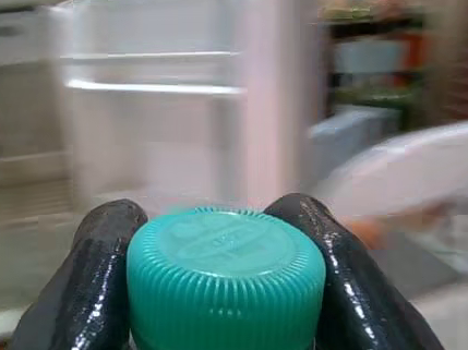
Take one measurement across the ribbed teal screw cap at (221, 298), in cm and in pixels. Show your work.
Actual size ≈ 2.8 cm
Edge pixels: (130, 298), (321, 298)
Apparent size = 321 − 130 = 191 px
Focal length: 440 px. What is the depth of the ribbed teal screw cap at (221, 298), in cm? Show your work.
Distance from the camera = focal length × actual size / apparent size = 440 × 2.8 / 191 = 6.5 cm
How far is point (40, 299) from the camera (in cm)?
6.6
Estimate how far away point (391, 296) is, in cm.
6.5
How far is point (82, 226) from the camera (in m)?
0.085
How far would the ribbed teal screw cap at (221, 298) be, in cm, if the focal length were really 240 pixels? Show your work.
Distance from the camera = focal length × actual size / apparent size = 240 × 2.8 / 191 = 3.5 cm
